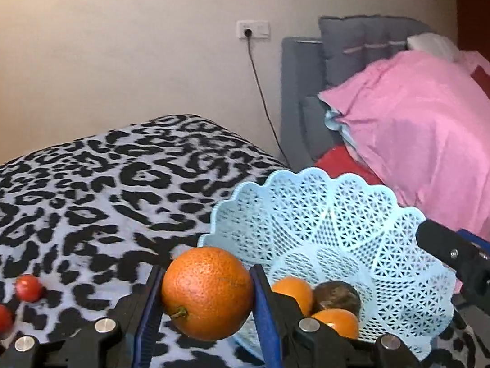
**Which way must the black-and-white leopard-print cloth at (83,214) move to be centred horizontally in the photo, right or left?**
Right.

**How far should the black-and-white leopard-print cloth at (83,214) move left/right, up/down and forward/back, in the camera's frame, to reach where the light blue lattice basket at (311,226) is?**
Right: 25.8 cm, down: 1.0 cm and back: 3.9 cm.

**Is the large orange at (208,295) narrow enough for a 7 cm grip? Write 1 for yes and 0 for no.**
1

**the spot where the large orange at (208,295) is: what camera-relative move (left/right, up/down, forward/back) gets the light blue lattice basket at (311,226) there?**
Left: 10.8 cm, down: 0.7 cm and back: 17.9 cm.

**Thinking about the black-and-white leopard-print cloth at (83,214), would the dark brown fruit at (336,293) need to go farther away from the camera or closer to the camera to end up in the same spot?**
Farther.

